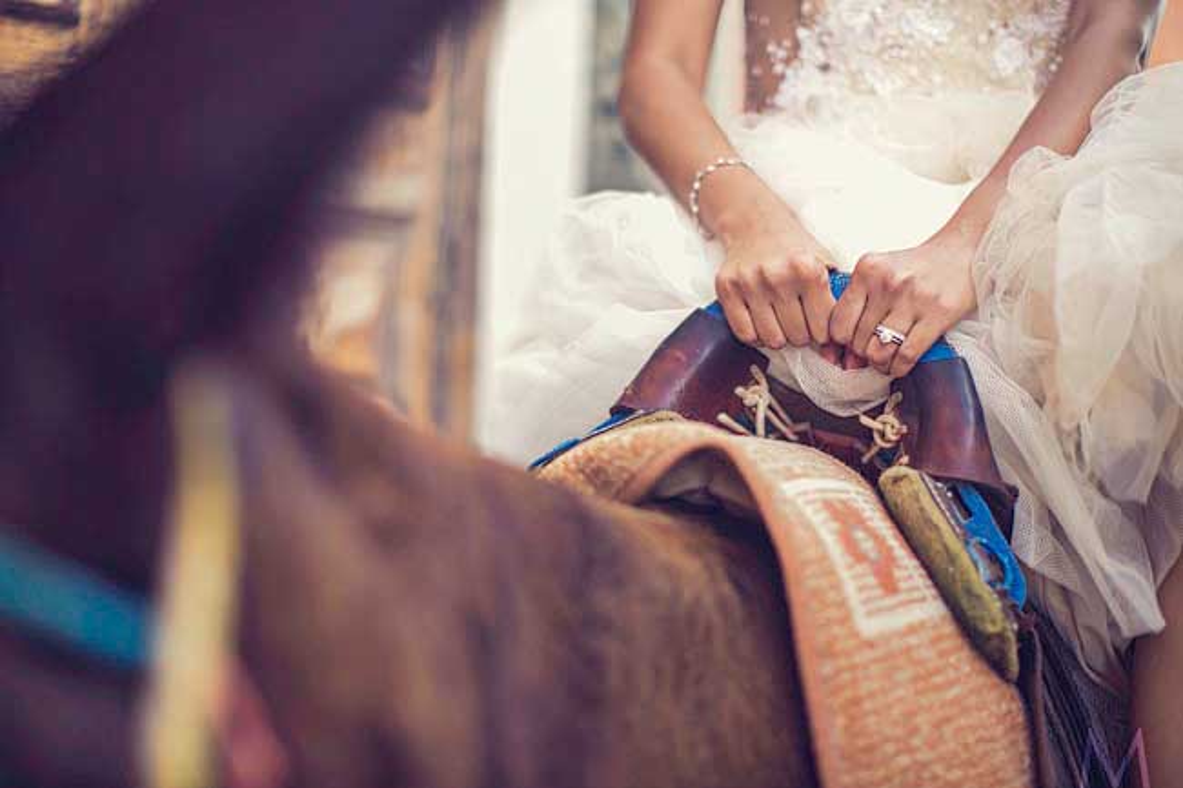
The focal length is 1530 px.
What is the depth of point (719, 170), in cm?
113.3
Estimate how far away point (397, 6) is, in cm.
56.2
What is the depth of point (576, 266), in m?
1.17
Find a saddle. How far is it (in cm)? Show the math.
Location: (874, 444)
Edges: (663, 343), (1023, 579)
Size in the image = √((1023 - 663)² + (579 - 343)²) = 430 px
True size ≈ 26.0 cm
Distance = focal length · true size / size in the image = 1530 · 26.0 / 430 = 92.5 cm
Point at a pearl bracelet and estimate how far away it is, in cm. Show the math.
Location: (703, 181)
Edges: (694, 222), (723, 157)
Size in the image = √((723 - 694)² + (222 - 157)²) = 71 px
True size ≈ 5.4 cm
Distance = focal length · true size / size in the image = 1530 · 5.4 / 71 = 116.4 cm
